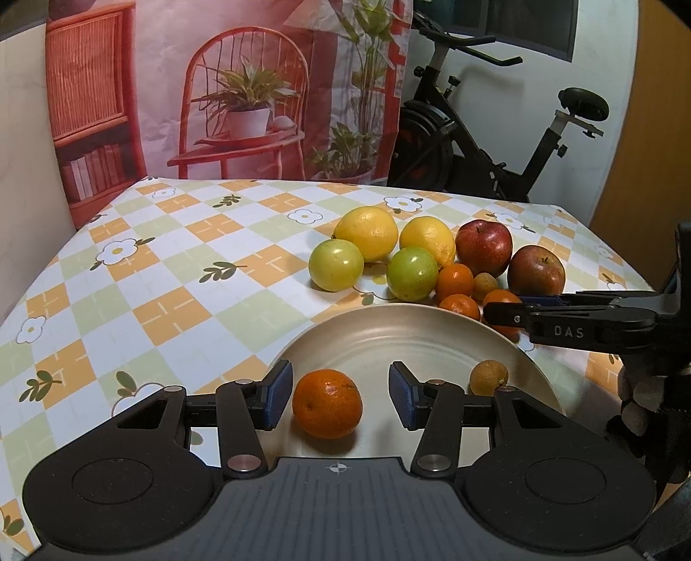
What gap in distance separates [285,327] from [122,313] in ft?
0.491

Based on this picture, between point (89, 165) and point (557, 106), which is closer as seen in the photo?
point (89, 165)

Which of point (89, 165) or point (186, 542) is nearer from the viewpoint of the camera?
point (186, 542)

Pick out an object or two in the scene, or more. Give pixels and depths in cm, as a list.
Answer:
- tangerine [327, 403]: 15.7 cm
- cream plate [388, 328]: 23.7 cm
- exercise bike [468, 144]: 115.3 cm
- small yellow-brown fruit [488, 378]: 18.9 cm

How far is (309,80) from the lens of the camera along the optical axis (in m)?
0.849

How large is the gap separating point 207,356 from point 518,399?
0.664ft

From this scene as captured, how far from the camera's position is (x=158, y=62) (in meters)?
0.512

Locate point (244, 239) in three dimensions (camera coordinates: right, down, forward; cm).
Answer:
(-10.4, -5.8, 34.6)

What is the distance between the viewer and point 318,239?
1.172 feet

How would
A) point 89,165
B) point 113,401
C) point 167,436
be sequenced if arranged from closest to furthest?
1. point 167,436
2. point 113,401
3. point 89,165

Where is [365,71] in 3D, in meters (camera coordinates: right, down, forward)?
(0.097, -0.795, 0.970)

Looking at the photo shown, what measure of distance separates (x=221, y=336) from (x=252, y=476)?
0.194 m

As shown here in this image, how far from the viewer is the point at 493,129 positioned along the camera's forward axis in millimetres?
1258

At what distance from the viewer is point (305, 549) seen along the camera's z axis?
0.125ft

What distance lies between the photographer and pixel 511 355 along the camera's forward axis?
0.209 m

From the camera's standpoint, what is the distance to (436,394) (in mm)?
103

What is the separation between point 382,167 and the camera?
4.355ft

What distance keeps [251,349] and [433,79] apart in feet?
4.510
